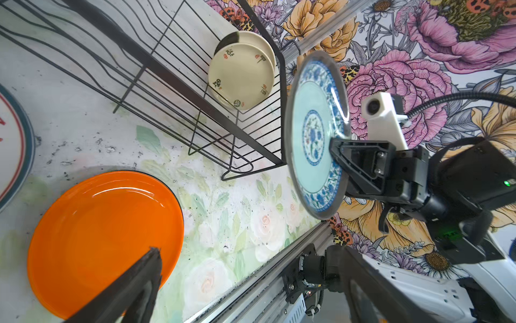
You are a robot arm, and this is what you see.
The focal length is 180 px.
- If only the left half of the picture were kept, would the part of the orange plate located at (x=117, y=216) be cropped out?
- no
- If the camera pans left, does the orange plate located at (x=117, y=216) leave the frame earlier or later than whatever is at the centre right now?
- later
